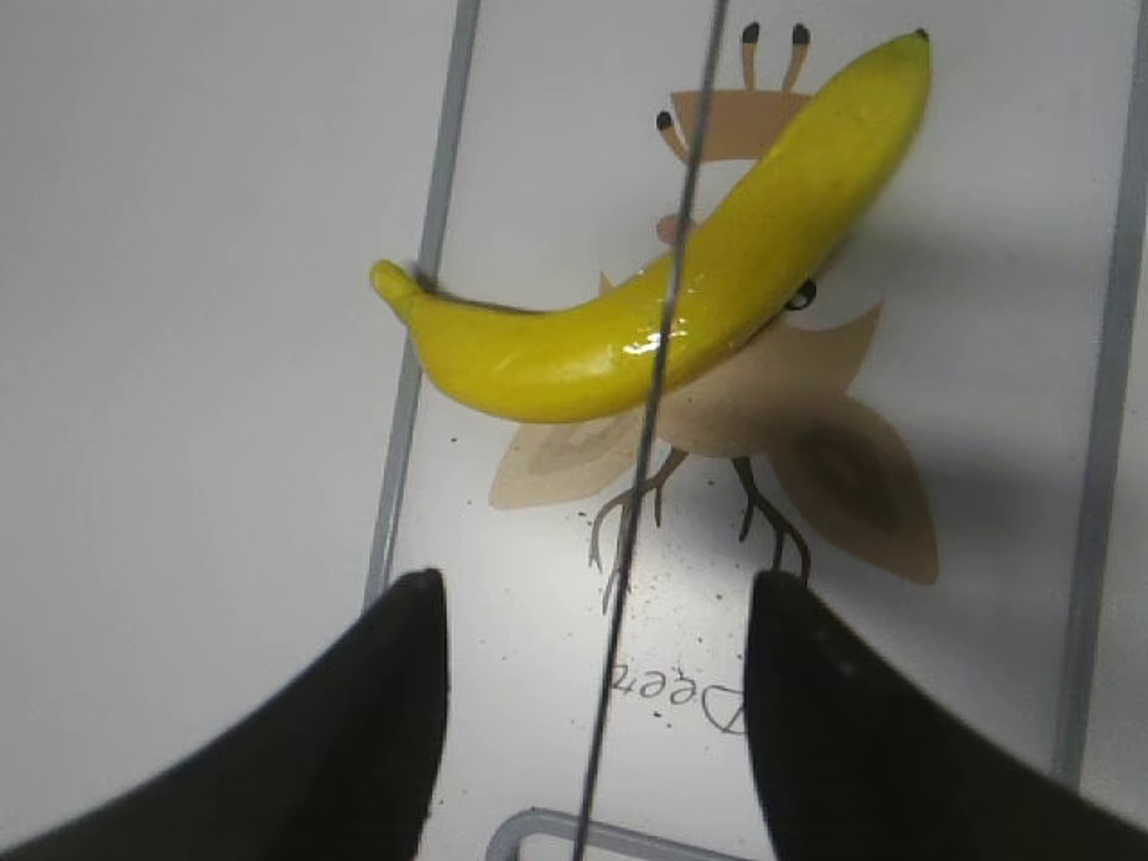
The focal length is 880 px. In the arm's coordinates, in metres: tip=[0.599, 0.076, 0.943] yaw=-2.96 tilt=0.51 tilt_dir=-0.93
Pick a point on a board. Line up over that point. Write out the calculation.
Board: pixel (1005, 415)
Going straight down, the gripper lands at: (712, 556)
Gap right in the picture: about 0.086 m
Gap up in the picture: about 0.043 m
Picture right, in the arm's axes = (cos(yaw), sin(yaw)) = (cos(-2.96), sin(-2.96)) = (-0.984, -0.181)
Picture up, in the arm's axes = (-sin(yaw), cos(yaw)) = (0.181, -0.984)
Move = gap right * picture right + gap up * picture up = 0.086 * (-0.984, -0.181) + 0.043 * (0.181, -0.984) = (-0.077, -0.058) m
Goal = tip + move = (0.599, 0.076) + (-0.077, -0.058) = (0.522, 0.018) m
Length of the move = sqrt((-0.077)^2 + (-0.058)^2) = 0.096 m
Already lined up (within 0.02 m)? 0.096 >= 0.02, so no
